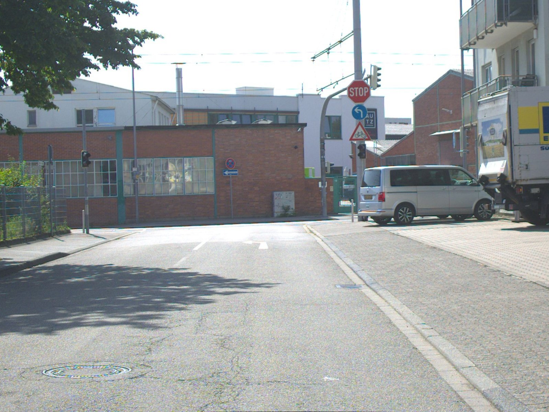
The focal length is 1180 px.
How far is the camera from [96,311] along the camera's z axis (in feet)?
47.6

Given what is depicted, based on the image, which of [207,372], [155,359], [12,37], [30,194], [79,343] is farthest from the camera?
[30,194]

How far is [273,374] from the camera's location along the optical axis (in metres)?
9.39

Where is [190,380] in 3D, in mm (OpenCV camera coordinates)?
(-647, 1339, 9108)

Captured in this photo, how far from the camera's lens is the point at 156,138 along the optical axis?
206ft

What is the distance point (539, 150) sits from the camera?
2993 centimetres

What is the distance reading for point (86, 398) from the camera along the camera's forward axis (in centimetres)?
832

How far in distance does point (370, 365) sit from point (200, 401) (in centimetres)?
213

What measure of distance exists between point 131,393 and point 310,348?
2698 millimetres

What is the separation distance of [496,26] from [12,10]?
63.3ft

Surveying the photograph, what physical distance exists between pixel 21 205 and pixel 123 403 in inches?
1011

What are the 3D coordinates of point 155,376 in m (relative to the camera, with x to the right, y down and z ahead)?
(-0.94, 1.33, 9.28)

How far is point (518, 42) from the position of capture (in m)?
39.5

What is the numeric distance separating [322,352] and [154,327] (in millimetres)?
2676

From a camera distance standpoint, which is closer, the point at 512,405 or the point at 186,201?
the point at 512,405

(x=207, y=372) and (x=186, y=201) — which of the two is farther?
(x=186, y=201)

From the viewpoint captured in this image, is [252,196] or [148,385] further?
[252,196]

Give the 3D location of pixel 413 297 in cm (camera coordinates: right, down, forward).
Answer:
(183, 120, 1546)

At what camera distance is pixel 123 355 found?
1056 centimetres

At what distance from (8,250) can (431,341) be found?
18.9 metres

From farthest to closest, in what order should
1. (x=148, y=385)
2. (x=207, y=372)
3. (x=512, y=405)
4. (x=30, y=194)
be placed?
1. (x=30, y=194)
2. (x=207, y=372)
3. (x=148, y=385)
4. (x=512, y=405)

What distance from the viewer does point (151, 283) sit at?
18619 millimetres

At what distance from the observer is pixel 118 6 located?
2349 centimetres
